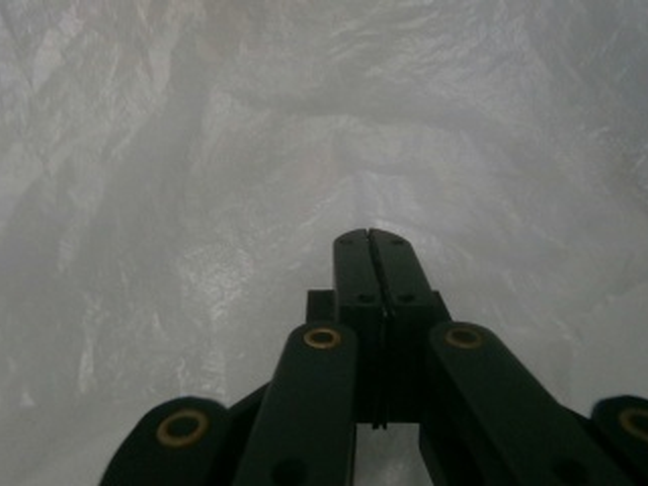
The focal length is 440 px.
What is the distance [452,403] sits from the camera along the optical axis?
63 mm

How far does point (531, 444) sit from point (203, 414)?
0.041m

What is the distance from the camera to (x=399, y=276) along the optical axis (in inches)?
3.51

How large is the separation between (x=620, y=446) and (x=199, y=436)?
52 mm

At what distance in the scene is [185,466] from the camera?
51 millimetres

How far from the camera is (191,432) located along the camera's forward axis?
57 mm

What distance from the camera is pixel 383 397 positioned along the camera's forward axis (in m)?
0.079

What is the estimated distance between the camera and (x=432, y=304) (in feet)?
0.265

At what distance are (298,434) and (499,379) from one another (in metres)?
0.030

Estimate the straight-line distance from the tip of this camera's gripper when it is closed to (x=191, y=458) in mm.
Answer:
69

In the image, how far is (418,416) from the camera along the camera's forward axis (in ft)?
0.253

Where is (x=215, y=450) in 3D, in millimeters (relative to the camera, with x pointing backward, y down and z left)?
(-53, 25, 13)

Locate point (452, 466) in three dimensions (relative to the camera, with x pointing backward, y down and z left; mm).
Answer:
(-65, 33, -19)

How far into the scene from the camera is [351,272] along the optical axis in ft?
0.300

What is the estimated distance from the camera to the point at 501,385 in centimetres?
6.1

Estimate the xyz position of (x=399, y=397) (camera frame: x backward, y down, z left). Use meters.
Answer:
(-0.078, 0.028, -0.014)
